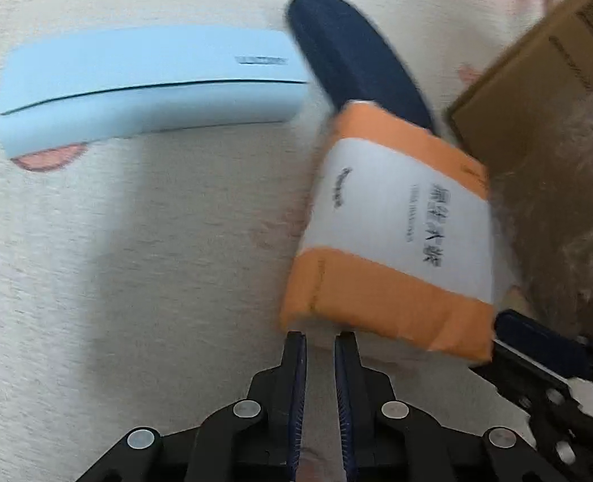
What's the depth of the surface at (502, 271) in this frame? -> ~231 millimeters
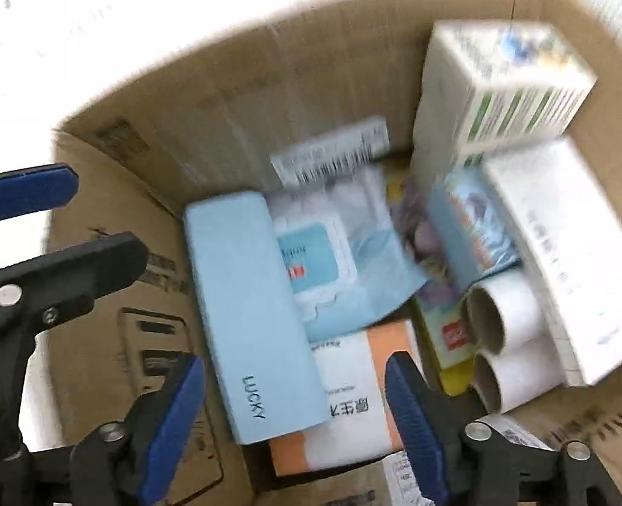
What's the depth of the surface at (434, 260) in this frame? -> ~319 millimeters
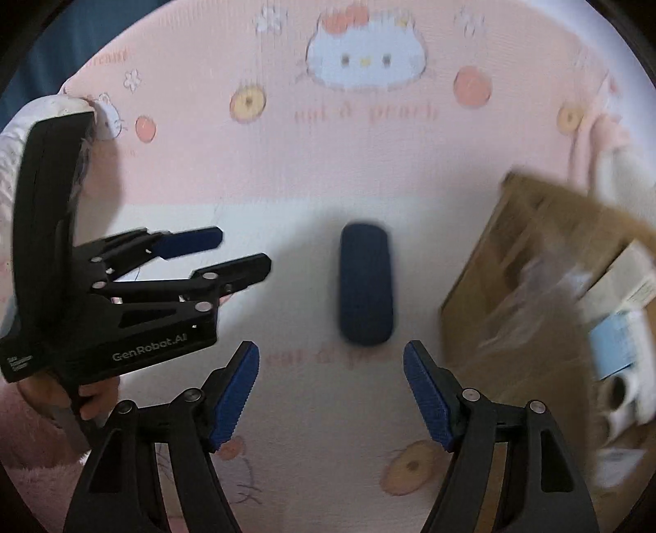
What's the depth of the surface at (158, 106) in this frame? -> ~320 millimeters
